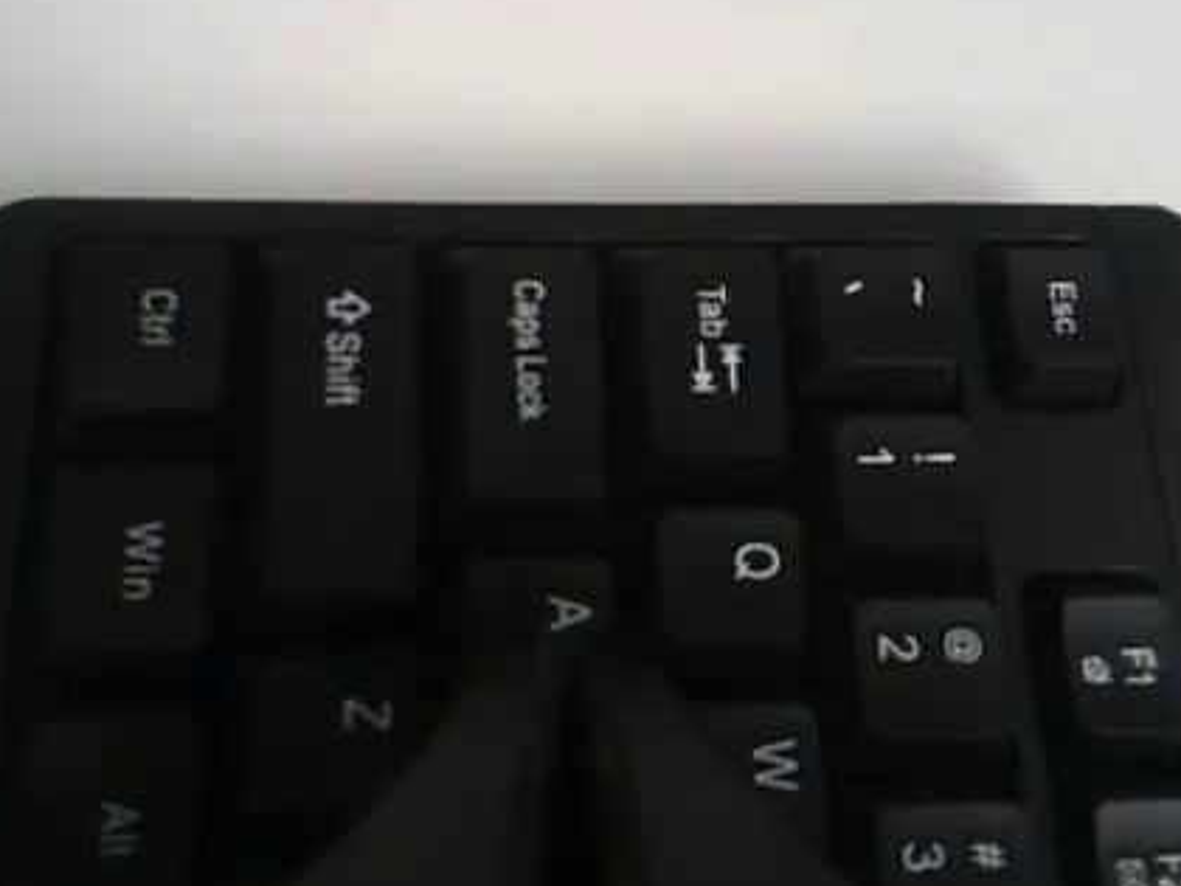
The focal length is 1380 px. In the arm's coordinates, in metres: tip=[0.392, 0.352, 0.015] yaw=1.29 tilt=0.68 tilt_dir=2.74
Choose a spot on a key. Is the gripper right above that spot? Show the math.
Key: at (558, 603)
Where the gripper would land: (535, 818)
Offset right in the image ≈ 0.000 m
Offset up in the image ≈ 0.019 m
Image right, in the arm's axes = (cos(yaw), sin(yaw)) = (cos(1.29), sin(1.29)) = (0.277, 0.961)
Image up, in the arm's axes = (-sin(yaw), cos(yaw)) = (-0.961, 0.277)
Move = offset right · image right + offset up · image up = 0.000 · (0.277, 0.961) + 0.019 · (-0.961, 0.277) = (-0.018, 0.005) m
Target = tip + move = (0.392, 0.352) + (-0.018, 0.005) = (0.374, 0.357) m
Distance to move = √((-0.018)² + 0.005²) = 0.019 m
Lined up (within 0.02 m)? 0.019 < 0.02, so yes
